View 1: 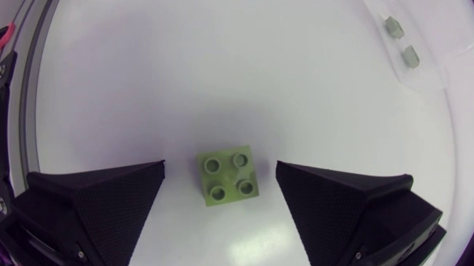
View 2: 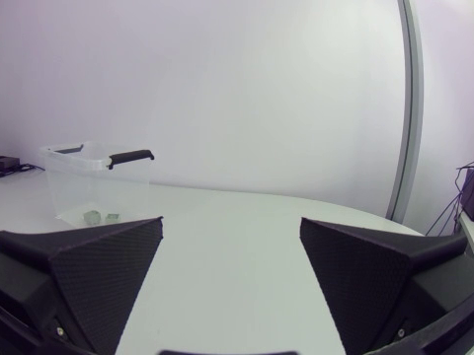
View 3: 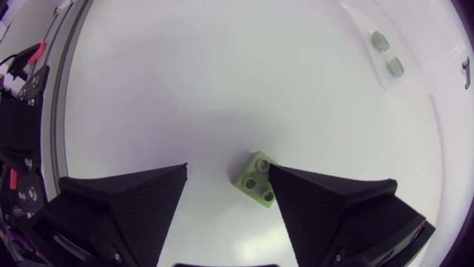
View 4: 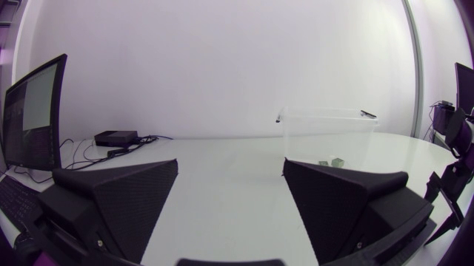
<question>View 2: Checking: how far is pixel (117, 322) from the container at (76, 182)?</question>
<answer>Approx. 40.3 centimeters</answer>
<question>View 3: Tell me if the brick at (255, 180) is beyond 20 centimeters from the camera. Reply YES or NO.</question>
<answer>NO</answer>
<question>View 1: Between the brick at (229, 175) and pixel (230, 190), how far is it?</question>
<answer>Approx. 0.9 centimeters</answer>
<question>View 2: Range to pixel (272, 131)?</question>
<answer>Approx. 73.7 centimeters</answer>
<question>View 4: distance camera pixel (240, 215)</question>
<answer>Approx. 30.4 centimeters</answer>
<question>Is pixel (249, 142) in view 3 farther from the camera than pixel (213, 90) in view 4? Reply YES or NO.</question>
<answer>NO</answer>
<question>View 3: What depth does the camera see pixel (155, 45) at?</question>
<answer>Approx. 15.3 centimeters</answer>
